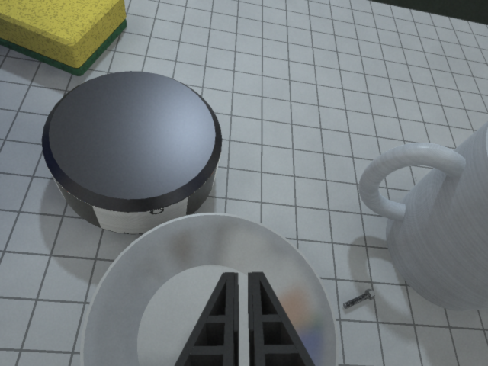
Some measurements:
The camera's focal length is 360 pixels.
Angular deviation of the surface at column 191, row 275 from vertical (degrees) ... 90
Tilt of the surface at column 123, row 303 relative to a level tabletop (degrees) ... 49
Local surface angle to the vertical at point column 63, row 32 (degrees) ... 90
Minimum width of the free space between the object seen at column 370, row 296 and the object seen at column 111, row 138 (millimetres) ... 90
